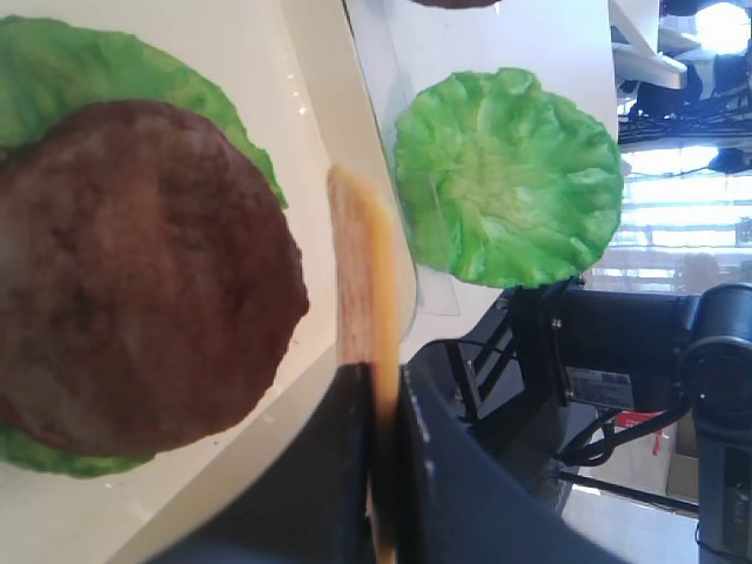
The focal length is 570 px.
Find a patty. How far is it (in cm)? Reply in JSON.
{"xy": [131, 269], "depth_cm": 14.2}
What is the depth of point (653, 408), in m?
0.46
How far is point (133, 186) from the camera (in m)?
0.14
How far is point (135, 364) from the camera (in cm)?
14.2
